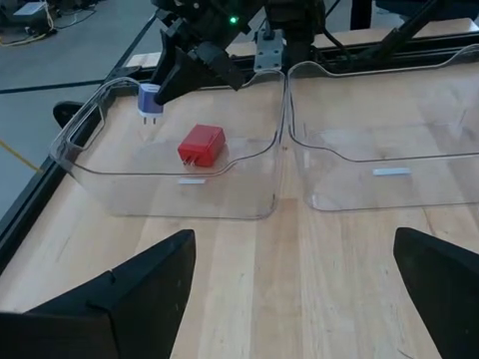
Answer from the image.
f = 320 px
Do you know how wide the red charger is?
6.4 cm
